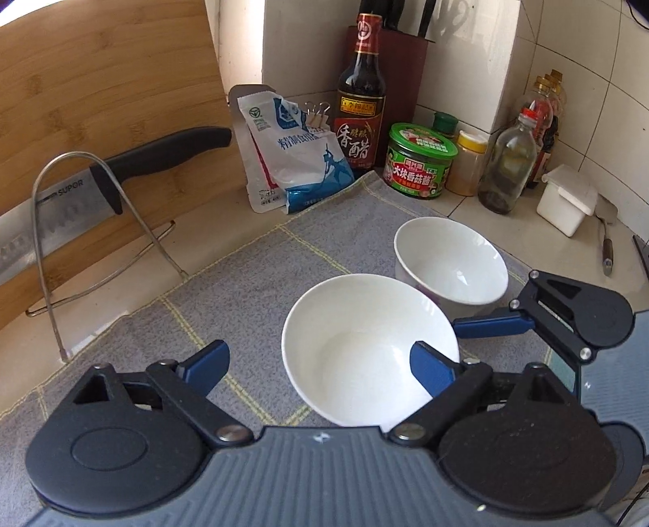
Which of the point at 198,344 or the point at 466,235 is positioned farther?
the point at 466,235

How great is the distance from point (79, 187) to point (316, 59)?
37.0 cm

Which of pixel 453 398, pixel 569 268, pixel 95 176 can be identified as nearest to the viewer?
pixel 453 398

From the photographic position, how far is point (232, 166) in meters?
0.28

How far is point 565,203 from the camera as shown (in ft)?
1.23

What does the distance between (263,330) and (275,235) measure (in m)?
0.12

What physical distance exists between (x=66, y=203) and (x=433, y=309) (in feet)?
0.92

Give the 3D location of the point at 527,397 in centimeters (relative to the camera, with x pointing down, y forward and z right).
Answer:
(3.5, 6.4, 5.7)

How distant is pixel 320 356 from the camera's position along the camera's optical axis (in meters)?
0.20

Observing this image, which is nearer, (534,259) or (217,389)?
(217,389)

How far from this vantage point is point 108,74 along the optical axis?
16.1cm

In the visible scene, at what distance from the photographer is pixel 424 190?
0.39 metres

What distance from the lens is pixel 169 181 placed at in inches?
9.05

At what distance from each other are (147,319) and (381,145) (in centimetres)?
38.9

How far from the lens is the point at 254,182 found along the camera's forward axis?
13.52 inches

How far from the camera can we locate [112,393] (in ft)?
0.22

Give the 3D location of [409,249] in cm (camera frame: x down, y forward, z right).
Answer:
(-2.1, 26.7, 8.0)

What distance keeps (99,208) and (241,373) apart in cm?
17.0

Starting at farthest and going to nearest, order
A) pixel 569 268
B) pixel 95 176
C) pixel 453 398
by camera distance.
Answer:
pixel 569 268 > pixel 95 176 > pixel 453 398

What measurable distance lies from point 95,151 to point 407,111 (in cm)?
43.1

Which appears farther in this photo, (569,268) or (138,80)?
(569,268)

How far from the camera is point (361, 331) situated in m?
0.22

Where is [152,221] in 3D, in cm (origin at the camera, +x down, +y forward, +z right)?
(-4.4, 23.0, -14.5)
